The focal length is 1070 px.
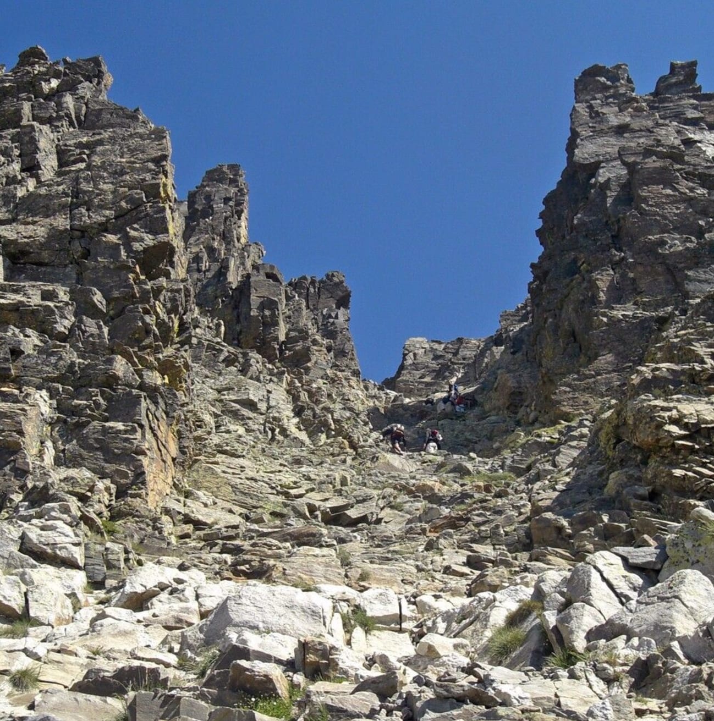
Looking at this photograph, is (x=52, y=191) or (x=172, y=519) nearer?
(x=172, y=519)

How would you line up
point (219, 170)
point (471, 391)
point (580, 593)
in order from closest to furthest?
point (580, 593) → point (471, 391) → point (219, 170)

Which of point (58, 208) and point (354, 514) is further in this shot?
point (58, 208)

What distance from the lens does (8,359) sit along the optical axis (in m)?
25.1

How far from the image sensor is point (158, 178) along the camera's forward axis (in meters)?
32.6

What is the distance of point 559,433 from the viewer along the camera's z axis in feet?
111

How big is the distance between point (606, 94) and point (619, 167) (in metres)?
7.72

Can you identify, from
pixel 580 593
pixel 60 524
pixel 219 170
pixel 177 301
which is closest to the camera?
pixel 580 593

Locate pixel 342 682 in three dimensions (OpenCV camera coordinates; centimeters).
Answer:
(-16, 343, 1134)

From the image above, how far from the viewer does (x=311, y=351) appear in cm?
4541

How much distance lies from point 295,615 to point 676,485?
416 inches

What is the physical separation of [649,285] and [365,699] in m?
31.5

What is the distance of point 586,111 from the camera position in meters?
50.5

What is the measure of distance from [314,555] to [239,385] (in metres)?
18.3

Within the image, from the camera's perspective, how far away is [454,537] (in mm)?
22421

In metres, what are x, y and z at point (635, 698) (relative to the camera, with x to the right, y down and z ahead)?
(2.69, 3.27, 10.33)

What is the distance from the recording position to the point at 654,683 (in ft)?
34.7

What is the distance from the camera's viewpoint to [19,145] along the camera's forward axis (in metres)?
33.7

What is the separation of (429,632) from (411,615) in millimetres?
980

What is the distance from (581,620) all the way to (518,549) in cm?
851

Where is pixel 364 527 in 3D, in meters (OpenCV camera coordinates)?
(0.17, 3.91, 25.01)

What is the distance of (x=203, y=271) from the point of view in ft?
167
